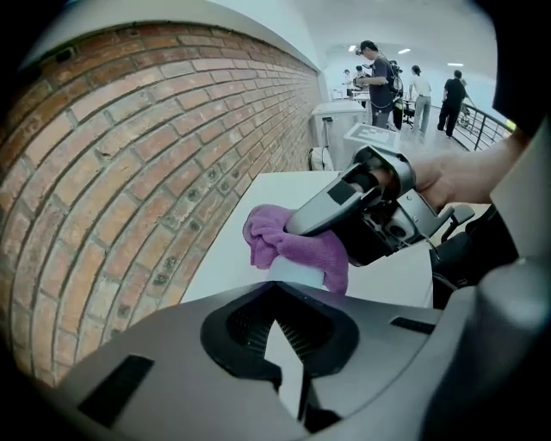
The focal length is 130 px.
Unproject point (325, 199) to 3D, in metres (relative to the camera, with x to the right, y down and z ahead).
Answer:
(0.047, -0.019, 0.116)

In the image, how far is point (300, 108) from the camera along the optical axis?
1.146m

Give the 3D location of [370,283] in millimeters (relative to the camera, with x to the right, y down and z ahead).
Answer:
(214, 143, 234)

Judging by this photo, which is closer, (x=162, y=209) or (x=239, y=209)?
(x=162, y=209)

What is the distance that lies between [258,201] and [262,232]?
360 mm

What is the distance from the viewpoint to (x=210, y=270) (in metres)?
0.353

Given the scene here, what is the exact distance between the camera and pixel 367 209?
14.1 centimetres

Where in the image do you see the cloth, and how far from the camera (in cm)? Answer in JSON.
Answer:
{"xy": [275, 237], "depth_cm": 12.6}

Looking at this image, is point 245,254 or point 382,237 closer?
point 382,237

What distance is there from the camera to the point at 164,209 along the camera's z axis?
0.891 feet

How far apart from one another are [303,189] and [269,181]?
16.5 cm

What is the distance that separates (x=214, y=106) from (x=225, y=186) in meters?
0.290

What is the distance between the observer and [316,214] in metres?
0.116

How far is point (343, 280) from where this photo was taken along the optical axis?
0.119 m

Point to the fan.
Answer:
(297,275)

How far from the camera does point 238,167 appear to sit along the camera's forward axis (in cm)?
48.8

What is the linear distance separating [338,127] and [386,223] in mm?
3269

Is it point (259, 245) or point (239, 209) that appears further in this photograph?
point (239, 209)

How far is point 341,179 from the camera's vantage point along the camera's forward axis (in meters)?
0.115
